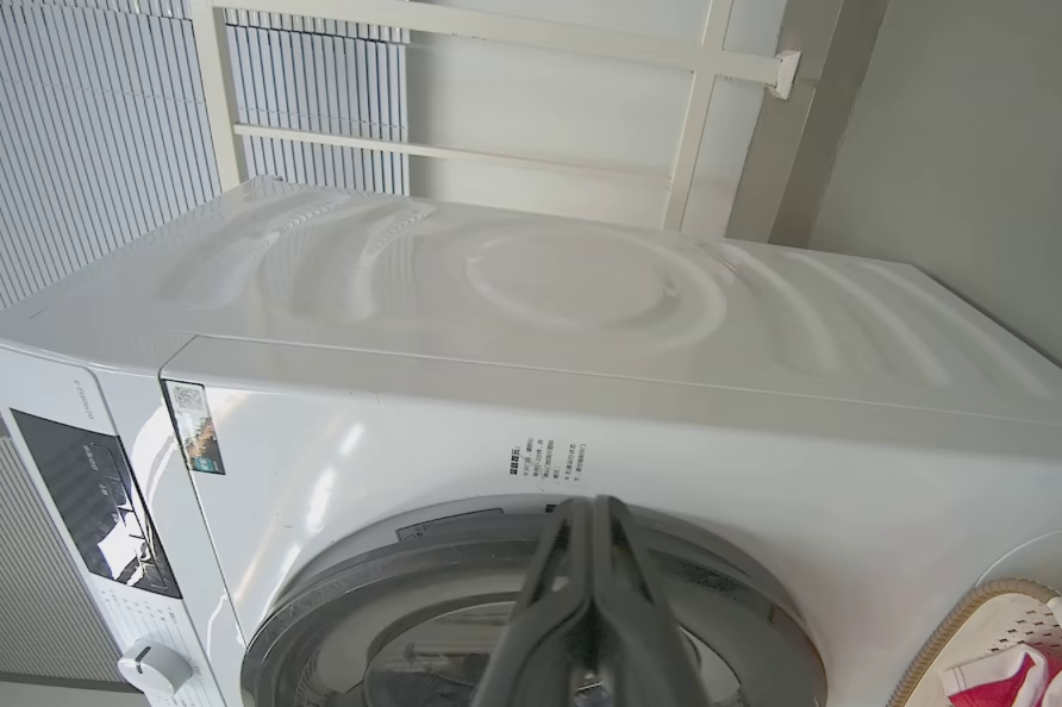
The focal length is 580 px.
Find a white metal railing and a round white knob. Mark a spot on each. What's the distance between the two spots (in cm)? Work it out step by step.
White metal railing: pixel (713, 64), depth ≈ 103.3 cm
Round white knob: pixel (152, 668), depth ≈ 50.7 cm
Gap across the image ≈ 106.0 cm
Depth gap = 103.3 - 50.7 = 52.6 cm
Distance = sqrt(gap across the image^2 + depth gap^2) = sqrt(106.0^2 + 52.6^2) = 118.3 cm
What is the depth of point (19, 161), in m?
1.15
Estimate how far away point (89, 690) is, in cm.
212.2
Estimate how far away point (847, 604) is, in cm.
47.0
